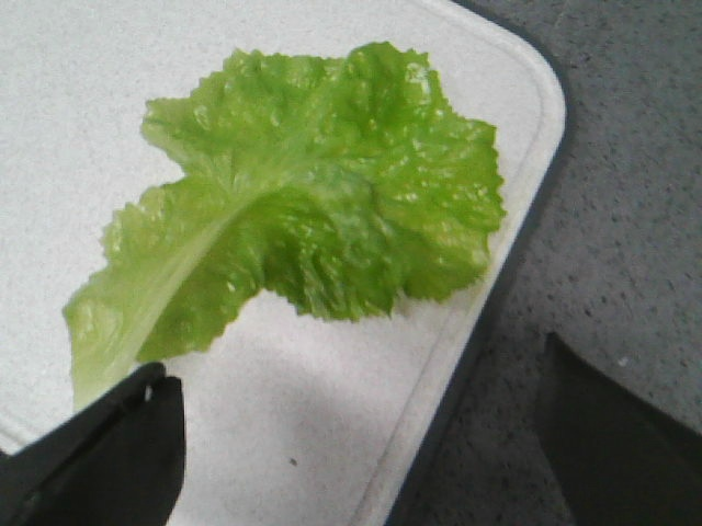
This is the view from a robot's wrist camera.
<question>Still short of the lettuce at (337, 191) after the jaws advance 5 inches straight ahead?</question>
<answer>No</answer>
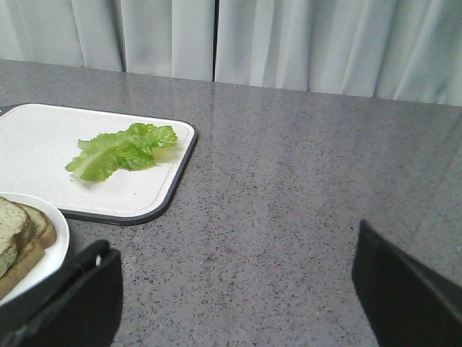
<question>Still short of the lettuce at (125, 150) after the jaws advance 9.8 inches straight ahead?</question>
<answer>Yes</answer>
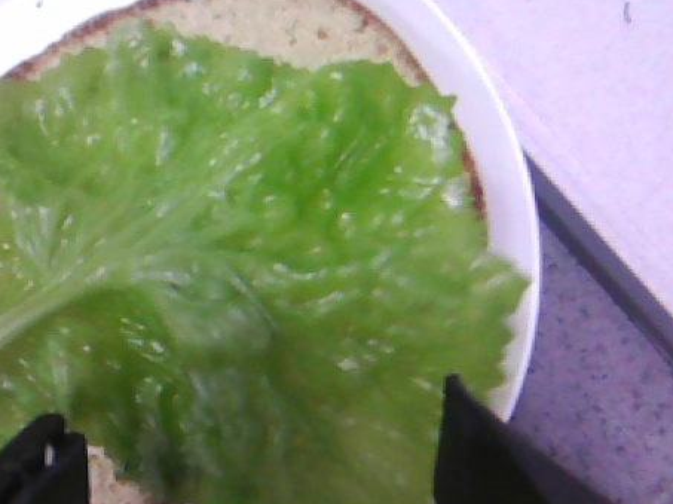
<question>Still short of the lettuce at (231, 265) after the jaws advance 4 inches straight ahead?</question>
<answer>No</answer>
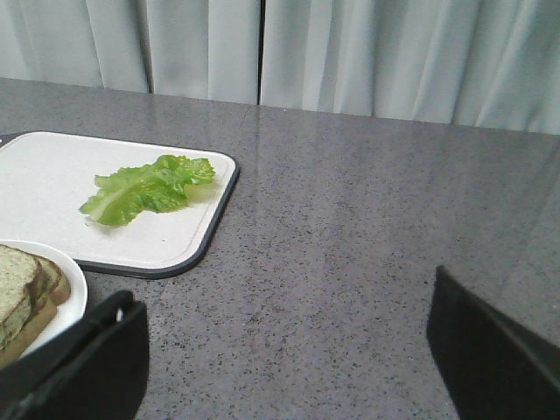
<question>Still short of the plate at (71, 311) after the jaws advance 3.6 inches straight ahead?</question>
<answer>Yes</answer>
